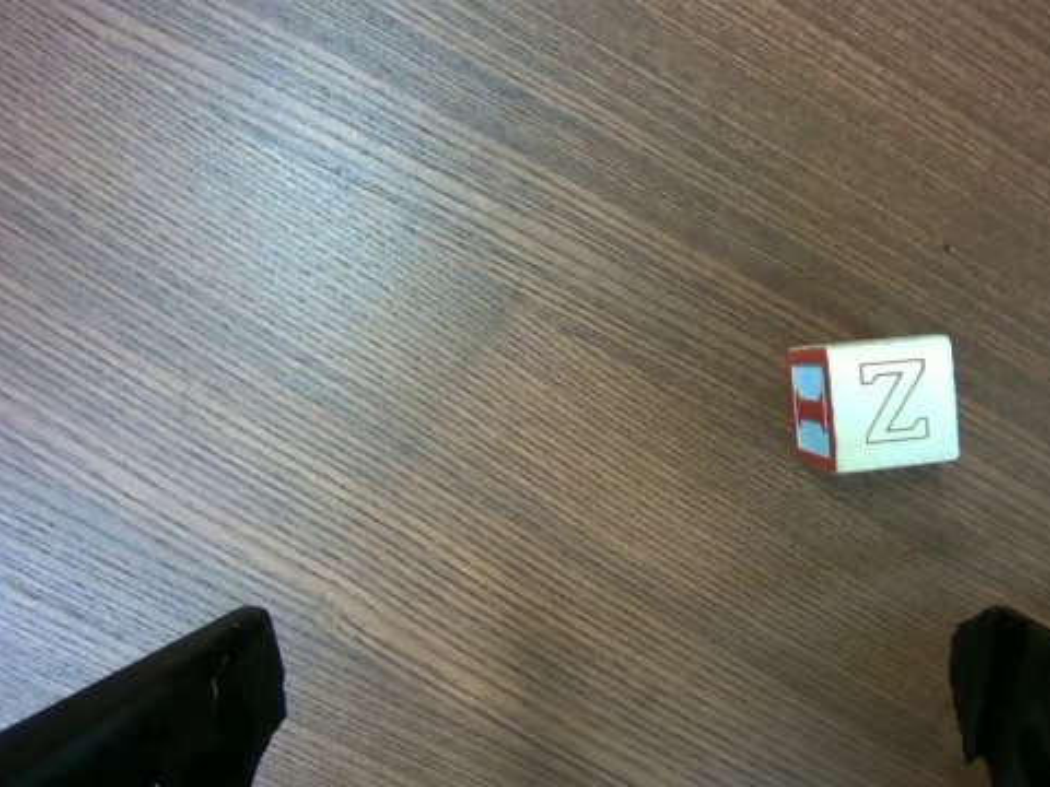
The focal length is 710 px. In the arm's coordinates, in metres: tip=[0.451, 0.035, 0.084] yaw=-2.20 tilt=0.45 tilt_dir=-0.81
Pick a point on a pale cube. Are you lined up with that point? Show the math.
Pale cube: at (873, 385)
Where the gripper would land: (596, 516)
Error right in the image ≈ 0.062 m
Error up in the image ≈ 0.036 m
Image right, in the arm's axes = (cos(yaw), sin(yaw)) = (cos(-2.20), sin(-2.20)) = (-0.589, -0.808)
Image up, in the arm's axes = (-sin(yaw), cos(yaw)) = (0.808, -0.589)
Move = error right × image right + error up × image up = 0.062 × (-0.589, -0.808) + 0.036 × (0.808, -0.589) = (-0.007, -0.071) m
Goal = tip + move = (0.451, 0.035) + (-0.007, -0.071) = (0.444, -0.036) m
Distance to move = √((-0.007)² + (-0.071)²) = 0.071 m
Lined up (within 0.02 m)? 0.071 ≥ 0.02, so no
